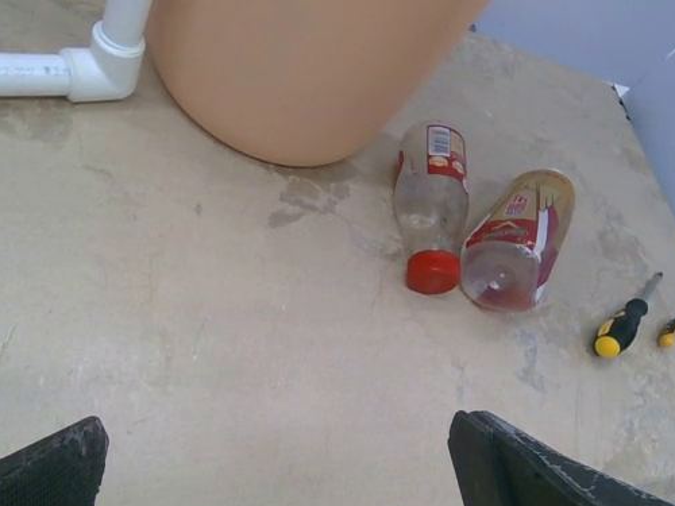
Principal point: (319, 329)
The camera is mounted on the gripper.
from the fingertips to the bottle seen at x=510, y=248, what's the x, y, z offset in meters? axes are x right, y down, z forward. 0.153, -0.085, 0.291
